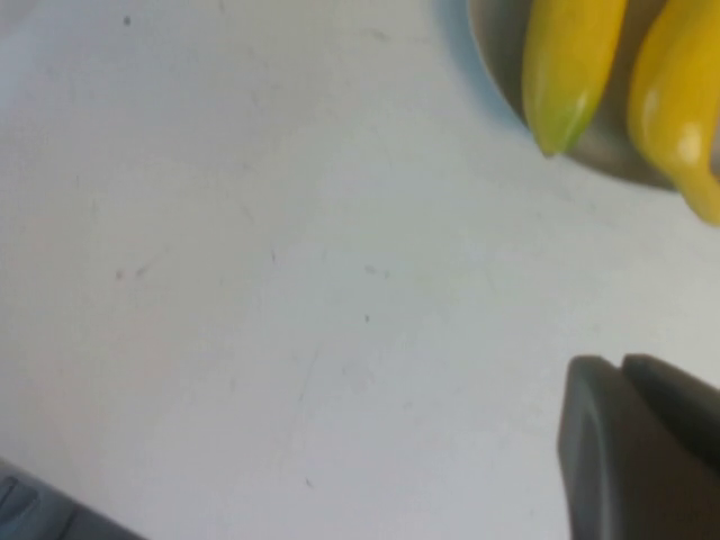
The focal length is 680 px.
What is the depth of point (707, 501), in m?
0.072
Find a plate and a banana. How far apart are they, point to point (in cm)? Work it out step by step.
Plate: pixel (605, 151), depth ≈ 30.1 cm
Banana: pixel (574, 34), depth ≈ 26.1 cm
Difference in the image plane ≈ 4.5 cm
Depth difference = 30.1 - 26.1 = 4.0 cm
Straight-line distance = √(difference in the image plane² + depth difference²) = √(4.5² + 4.0²) = 6.0 cm
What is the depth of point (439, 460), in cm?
33.7
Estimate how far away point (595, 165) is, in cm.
30.2
